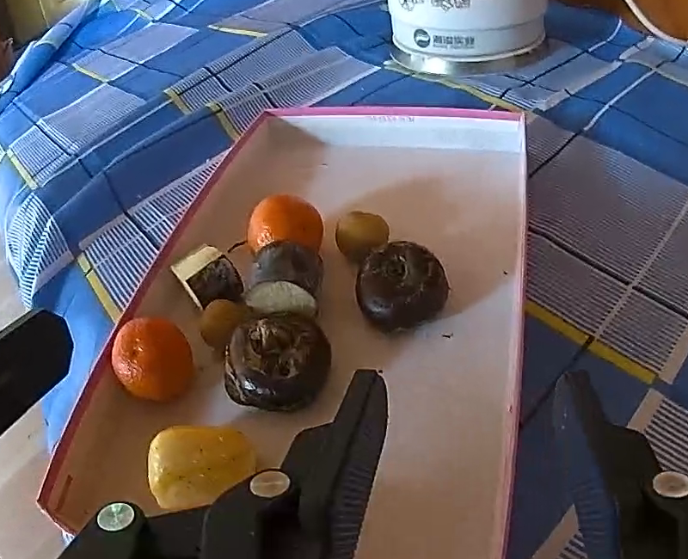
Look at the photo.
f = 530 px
The spot at (x=125, y=41) — depth? It's about 70.5 cm away.
i need the depth for the spot at (x=409, y=421) 21.8 cm or so.
Give the depth of the spot at (x=442, y=299) relative to the camera. 24.0 cm.
Does the spot at (x=251, y=162) or the spot at (x=600, y=192) sit farther from the camera? The spot at (x=251, y=162) is further away.
Work out how far the spot at (x=573, y=149) is from the camera's viewpoint. Approximately 33.0 cm.
how far away is the spot at (x=71, y=507) from the camera in this shot Estimated at 20.2 cm.
